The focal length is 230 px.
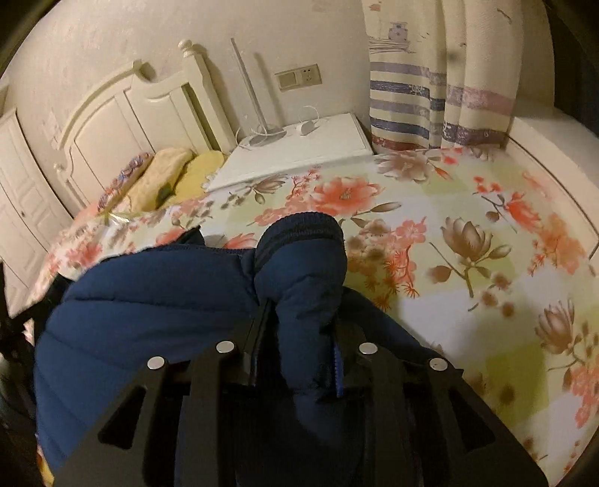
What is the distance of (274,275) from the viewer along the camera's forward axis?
115 mm

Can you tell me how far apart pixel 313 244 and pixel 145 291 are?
13.3 cm

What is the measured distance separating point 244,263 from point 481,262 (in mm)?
186

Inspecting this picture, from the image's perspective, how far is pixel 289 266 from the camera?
0.367 ft

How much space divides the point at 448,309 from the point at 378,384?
11.3cm

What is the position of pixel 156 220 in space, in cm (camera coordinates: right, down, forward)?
(-25.1, -4.7, 34.3)

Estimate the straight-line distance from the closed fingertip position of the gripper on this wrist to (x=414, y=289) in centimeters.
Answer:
8.7

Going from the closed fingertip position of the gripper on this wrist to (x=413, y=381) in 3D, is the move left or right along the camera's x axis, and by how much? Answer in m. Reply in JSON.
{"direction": "right", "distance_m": 0.037}

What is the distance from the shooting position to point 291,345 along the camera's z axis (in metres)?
0.094

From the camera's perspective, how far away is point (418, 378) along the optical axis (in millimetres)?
63

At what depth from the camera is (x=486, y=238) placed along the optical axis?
6.31 inches

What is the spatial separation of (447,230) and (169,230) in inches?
13.84

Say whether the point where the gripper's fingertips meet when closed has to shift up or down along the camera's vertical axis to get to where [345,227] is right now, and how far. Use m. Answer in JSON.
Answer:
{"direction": "up", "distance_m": 0.055}

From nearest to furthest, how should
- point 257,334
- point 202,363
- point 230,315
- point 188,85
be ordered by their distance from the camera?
1. point 202,363
2. point 257,334
3. point 230,315
4. point 188,85

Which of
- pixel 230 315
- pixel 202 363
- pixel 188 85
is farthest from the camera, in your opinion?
pixel 188 85

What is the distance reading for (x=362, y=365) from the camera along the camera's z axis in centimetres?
7.1

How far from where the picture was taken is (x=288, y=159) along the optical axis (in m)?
0.670

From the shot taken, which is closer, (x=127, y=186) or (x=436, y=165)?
(x=436, y=165)

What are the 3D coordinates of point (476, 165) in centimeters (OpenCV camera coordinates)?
(22.8, -10.7, 22.4)

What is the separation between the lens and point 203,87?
2.360ft

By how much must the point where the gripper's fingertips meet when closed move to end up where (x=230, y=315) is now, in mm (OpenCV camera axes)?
(-46, 8, 11)

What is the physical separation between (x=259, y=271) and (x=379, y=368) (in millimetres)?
84

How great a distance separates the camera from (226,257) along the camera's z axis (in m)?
0.151

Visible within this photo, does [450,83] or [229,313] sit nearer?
[229,313]

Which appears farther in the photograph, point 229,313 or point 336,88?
point 336,88

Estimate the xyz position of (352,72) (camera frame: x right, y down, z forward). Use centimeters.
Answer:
(20.6, -69.7, 71.5)

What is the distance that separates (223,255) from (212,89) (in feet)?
3.141
